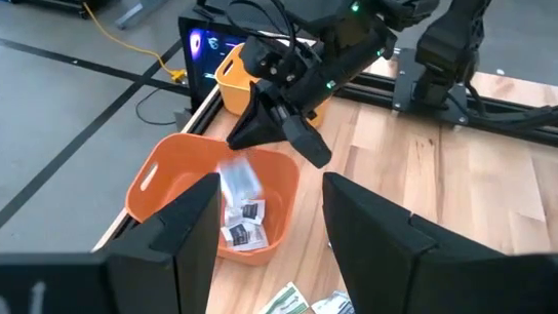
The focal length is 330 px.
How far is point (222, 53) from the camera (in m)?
1.402
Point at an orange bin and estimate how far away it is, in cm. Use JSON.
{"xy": [187, 155], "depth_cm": 50.0}
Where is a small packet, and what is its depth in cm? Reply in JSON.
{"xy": [244, 236], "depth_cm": 44.6}
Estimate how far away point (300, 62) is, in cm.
33.5
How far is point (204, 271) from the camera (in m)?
0.082
